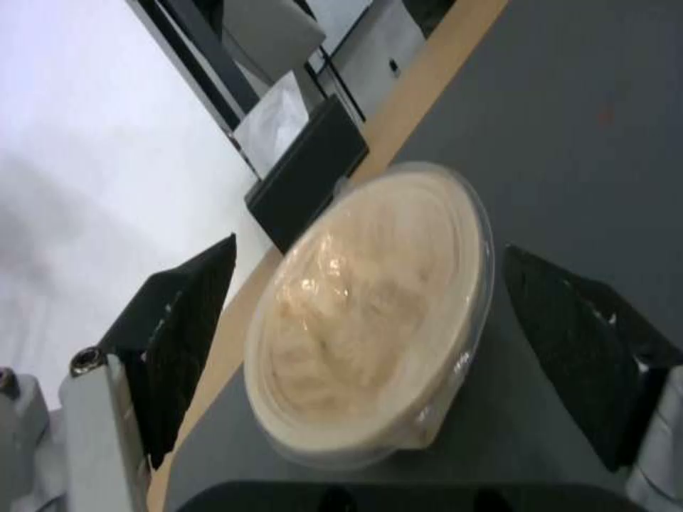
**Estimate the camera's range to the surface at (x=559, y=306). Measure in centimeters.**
~9.3 centimeters

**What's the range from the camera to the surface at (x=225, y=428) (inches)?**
~14.6 inches

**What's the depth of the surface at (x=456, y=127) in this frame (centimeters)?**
~38.3 centimeters

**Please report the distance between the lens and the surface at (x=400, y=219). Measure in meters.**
~0.228 meters

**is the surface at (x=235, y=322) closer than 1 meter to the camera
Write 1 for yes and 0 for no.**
1

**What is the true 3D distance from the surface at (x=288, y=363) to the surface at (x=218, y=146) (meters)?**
~0.514 meters

